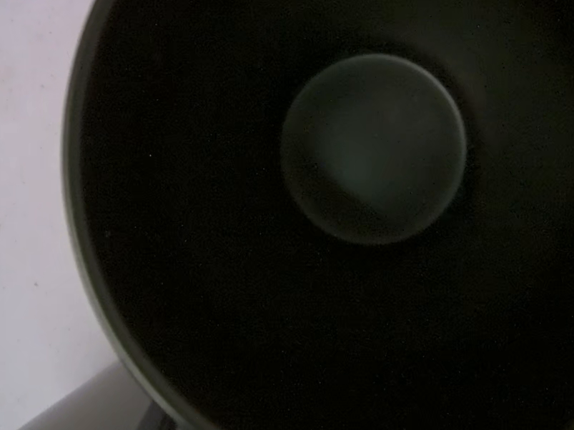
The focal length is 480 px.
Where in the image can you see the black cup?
(389, 147)

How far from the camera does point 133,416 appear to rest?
0.130m

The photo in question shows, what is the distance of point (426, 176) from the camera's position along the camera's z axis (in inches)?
5.66

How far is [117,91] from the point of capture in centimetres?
8.0

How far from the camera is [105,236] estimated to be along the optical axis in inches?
3.04

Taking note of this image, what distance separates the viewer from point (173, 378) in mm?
74

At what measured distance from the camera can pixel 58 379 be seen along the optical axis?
198 mm

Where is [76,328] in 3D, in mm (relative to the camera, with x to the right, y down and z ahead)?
(-87, 42, 194)

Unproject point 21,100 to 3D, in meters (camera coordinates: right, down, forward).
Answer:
(-0.112, -0.045, 0.188)

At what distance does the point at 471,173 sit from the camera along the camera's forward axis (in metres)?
0.136

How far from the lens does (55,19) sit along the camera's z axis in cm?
18.1
